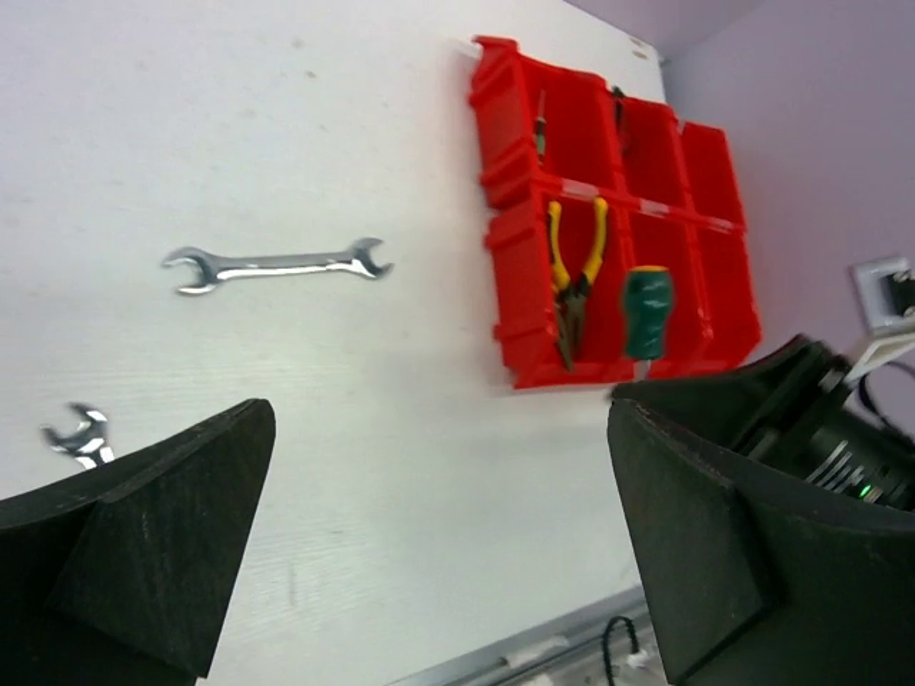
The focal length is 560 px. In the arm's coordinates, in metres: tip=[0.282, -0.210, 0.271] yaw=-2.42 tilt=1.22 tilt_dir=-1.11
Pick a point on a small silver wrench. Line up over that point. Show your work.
Small silver wrench: pixel (87, 446)
Spot straight below the gripper: (210, 460)
Gap right in the image ≈ -0.070 m
Gap up in the image ≈ 0.005 m
Image right, in the arm's axes = (cos(yaw), sin(yaw)) = (cos(-2.42), sin(-2.42)) = (-0.751, -0.661)
Image up, in the arm's axes = (-sin(yaw), cos(yaw)) = (0.661, -0.751)
Move = gap right × image right + gap up × image up = -0.070 × (-0.751, -0.661) + 0.005 × (0.661, -0.751) = (0.056, 0.043) m
New position = tip + move = (0.282, -0.210) + (0.056, 0.043) = (0.338, -0.167) m
Distance to move = √(0.056² + 0.043²) = 0.071 m
Lined up before the move (within 0.02 m)? 0.071 ≥ 0.02, so no
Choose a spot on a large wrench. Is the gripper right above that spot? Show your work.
Large wrench: pixel (218, 270)
Spot straight below the gripper: (210, 460)
Gap right in the image ≈ -0.010 m
Gap up in the image ≈ 0.130 m
Image right, in the arm's axes = (cos(yaw), sin(yaw)) = (cos(-2.42), sin(-2.42)) = (-0.751, -0.661)
Image up, in the arm's axes = (-sin(yaw), cos(yaw)) = (0.661, -0.751)
Move = gap right × image right + gap up × image up = -0.010 × (-0.751, -0.661) + 0.130 × (0.661, -0.751) = (0.093, -0.091) m
New position = tip + move = (0.282, -0.210) + (0.093, -0.091) = (0.375, -0.301) m
Distance to move = √(0.093² + (-0.091)²) = 0.130 m
Lined up (within 0.02 m)? 0.130 ≥ 0.02, so no
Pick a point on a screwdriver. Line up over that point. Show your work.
Screwdriver: pixel (649, 285)
Spot straight below the gripper: (210, 460)
Gap right in the image ≈ 0.215 m
Gap up in the image ≈ 0.109 m
Image right, in the arm's axes = (cos(yaw), sin(yaw)) = (cos(-2.42), sin(-2.42)) = (-0.751, -0.661)
Image up, in the arm's axes = (-sin(yaw), cos(yaw)) = (0.661, -0.751)
Move = gap right × image right + gap up × image up = 0.215 × (-0.751, -0.661) + 0.109 × (0.661, -0.751) = (-0.089, -0.224) m
New position = tip + move = (0.282, -0.210) + (-0.089, -0.224) = (0.193, -0.434) m
Distance to move = √((-0.089)² + (-0.224)²) = 0.241 m
Lined up before the move (within 0.02 m)? 0.241 ≥ 0.02, so no
